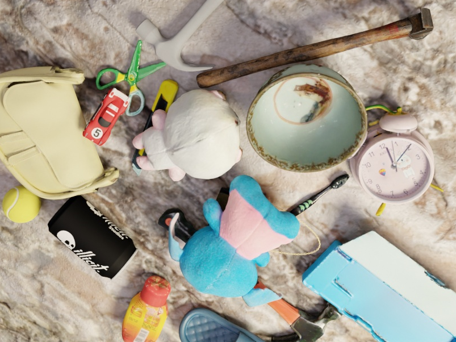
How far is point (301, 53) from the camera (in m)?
0.711
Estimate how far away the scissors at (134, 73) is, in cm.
83.5
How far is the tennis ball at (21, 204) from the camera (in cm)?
91.6
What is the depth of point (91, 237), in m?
0.854
